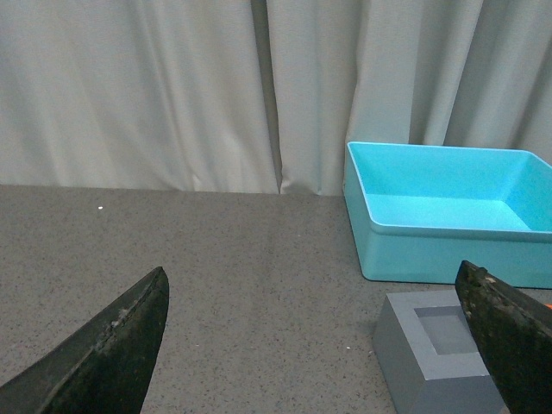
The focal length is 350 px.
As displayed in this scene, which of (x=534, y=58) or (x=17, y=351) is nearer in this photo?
(x=17, y=351)

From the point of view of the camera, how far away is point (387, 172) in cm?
62.5

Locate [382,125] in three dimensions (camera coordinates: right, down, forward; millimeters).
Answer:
(180, -146, 577)

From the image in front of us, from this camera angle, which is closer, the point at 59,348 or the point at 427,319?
the point at 59,348

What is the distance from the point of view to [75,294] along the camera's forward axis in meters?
0.435

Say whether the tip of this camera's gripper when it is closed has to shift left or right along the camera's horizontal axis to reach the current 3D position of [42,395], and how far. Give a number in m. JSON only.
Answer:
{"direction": "left", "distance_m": 0.049}

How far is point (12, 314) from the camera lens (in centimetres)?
40.8

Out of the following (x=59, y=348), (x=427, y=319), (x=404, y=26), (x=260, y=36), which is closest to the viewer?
(x=59, y=348)

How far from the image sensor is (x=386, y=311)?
342 millimetres

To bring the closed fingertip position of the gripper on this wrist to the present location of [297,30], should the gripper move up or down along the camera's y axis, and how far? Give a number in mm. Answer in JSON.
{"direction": "up", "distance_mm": 275}

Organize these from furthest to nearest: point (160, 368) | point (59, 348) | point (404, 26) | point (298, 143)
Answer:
point (298, 143) > point (404, 26) > point (160, 368) > point (59, 348)

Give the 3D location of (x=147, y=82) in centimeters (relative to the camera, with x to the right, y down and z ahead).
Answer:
(-20.6, -20.9, 55.0)

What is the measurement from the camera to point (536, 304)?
3.08 inches

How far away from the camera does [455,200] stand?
64.6 centimetres

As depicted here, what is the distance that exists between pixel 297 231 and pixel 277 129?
17.8 centimetres

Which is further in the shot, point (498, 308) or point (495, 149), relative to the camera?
point (495, 149)

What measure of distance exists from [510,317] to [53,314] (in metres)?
0.471

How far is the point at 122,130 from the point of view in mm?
582

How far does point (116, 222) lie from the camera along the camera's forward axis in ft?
1.860

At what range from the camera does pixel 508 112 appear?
0.582 meters

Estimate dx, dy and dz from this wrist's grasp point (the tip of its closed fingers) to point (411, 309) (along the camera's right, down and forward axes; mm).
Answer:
(120, 74, 226)

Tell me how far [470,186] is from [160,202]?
22.50 inches

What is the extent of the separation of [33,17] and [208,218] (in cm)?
39.1

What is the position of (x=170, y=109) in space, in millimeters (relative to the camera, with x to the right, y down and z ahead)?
(-177, -174, 579)

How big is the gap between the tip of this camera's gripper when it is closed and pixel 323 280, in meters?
0.377

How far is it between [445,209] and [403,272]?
237 mm

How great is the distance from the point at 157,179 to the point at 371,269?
41.4 centimetres
